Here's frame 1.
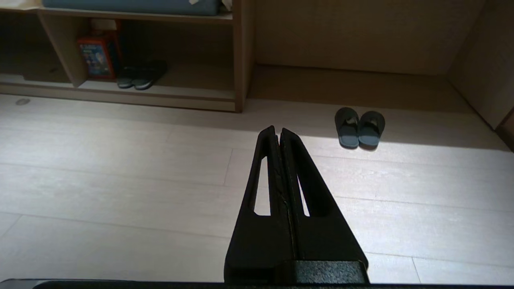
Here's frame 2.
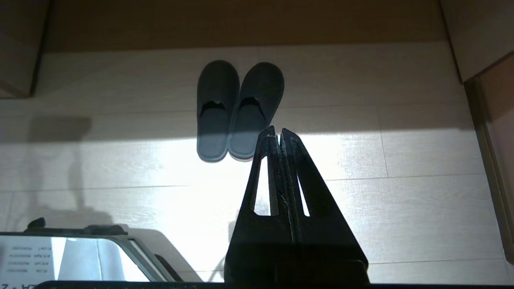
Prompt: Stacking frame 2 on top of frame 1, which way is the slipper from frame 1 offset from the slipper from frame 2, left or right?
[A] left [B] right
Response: B

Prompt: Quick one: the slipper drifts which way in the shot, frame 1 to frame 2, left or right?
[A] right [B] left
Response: B

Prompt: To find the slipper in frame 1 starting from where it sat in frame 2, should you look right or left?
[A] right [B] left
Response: A

